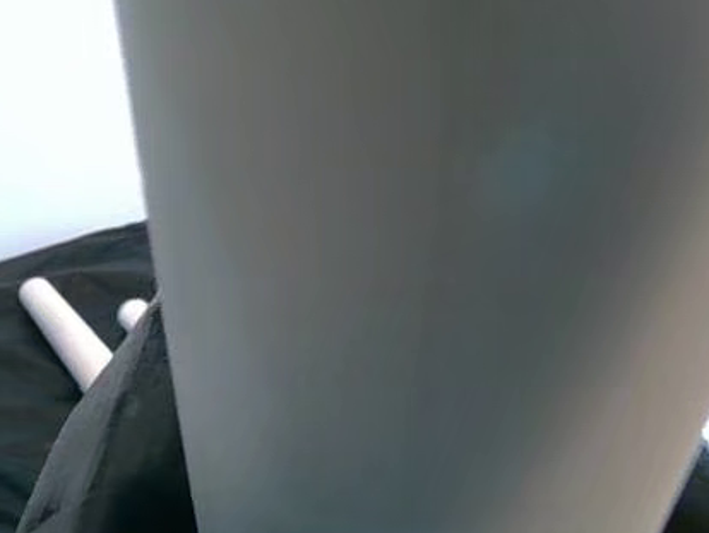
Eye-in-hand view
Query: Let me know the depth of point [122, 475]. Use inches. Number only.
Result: 2.3
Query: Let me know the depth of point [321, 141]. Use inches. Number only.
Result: 1.8
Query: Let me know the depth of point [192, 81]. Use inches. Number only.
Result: 1.9
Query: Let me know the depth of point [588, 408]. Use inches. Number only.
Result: 2.2
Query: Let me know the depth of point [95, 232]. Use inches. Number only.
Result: 30.5
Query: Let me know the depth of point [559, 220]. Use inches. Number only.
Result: 1.8
